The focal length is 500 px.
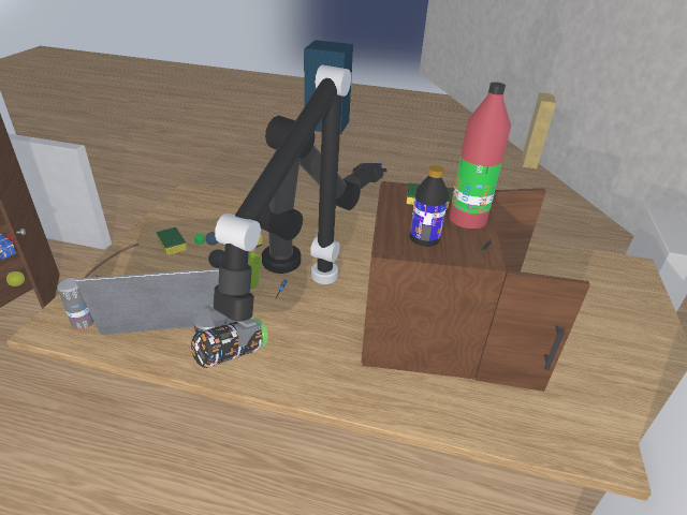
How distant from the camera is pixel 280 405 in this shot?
1119 millimetres

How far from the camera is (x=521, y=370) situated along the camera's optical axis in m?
1.153

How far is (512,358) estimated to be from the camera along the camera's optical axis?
1.136m

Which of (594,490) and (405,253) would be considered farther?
(594,490)

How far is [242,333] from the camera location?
0.987 metres

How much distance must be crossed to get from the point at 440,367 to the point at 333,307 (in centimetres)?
34.8

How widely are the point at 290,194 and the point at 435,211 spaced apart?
508 millimetres

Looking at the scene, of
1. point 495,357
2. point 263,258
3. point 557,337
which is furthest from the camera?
point 263,258

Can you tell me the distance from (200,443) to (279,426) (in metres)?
0.299

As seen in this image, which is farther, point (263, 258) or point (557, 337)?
point (263, 258)

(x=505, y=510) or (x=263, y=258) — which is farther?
(x=505, y=510)

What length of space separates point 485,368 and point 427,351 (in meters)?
0.141

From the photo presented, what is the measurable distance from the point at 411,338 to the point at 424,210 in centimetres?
30.9

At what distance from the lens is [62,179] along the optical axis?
2.585m

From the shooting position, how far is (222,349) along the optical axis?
0.986m

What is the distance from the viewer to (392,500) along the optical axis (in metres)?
1.722

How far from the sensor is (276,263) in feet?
4.866

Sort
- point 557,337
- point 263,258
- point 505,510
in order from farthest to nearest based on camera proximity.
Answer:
point 505,510, point 263,258, point 557,337

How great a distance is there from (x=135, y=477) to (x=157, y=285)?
954mm

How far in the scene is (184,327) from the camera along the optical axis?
1.300 meters

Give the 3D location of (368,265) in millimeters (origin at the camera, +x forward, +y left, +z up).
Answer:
(1553, -78, -25)

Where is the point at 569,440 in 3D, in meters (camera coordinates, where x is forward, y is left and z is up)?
(1.078, -0.487, -0.394)

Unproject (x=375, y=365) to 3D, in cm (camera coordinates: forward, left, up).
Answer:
(121.7, -7.7, -26.2)
